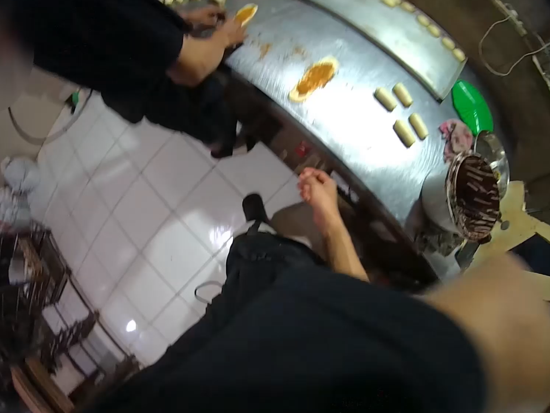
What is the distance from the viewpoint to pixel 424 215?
555 millimetres

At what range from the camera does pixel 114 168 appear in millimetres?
1364

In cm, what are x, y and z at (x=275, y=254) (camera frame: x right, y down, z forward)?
(0.2, 9.7, 45.4)

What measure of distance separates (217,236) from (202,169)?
1.442 ft

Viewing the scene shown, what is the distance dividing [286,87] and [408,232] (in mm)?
540

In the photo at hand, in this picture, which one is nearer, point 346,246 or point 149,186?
point 346,246

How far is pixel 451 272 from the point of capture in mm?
579

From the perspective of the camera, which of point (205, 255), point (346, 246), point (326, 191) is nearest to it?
point (346, 246)

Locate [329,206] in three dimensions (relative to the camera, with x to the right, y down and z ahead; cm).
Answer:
(10.6, -0.1, 43.7)

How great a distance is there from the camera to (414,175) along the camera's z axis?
580mm

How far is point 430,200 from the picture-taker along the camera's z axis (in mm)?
552

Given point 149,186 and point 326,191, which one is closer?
point 326,191

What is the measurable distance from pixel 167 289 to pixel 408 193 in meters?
1.458

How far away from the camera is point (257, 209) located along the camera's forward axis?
1.389m

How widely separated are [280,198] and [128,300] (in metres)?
1.365

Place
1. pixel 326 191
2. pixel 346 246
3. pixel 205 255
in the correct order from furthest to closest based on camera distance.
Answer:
pixel 205 255 > pixel 326 191 > pixel 346 246

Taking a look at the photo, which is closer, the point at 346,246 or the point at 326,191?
the point at 346,246

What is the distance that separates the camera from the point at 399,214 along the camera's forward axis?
0.577 meters

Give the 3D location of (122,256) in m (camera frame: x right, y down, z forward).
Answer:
(-1.147, 0.361, 1.398)

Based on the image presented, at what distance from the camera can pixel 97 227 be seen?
137.5 cm

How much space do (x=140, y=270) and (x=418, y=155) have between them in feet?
5.607

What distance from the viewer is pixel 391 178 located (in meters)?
0.581

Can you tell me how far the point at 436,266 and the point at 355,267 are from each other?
1.412 ft
